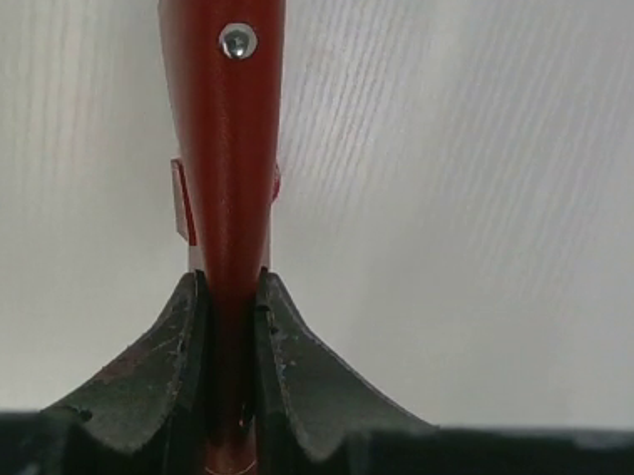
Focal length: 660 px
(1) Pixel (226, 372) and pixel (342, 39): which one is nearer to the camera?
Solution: pixel (226, 372)
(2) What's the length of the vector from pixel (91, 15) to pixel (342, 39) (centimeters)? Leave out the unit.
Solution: 8.4
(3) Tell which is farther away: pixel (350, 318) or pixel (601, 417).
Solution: pixel (601, 417)
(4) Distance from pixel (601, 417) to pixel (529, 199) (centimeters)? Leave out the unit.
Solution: 12.2
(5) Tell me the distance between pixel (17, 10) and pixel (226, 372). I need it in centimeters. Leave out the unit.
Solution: 16.4
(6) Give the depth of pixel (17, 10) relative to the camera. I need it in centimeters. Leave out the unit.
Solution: 19.7
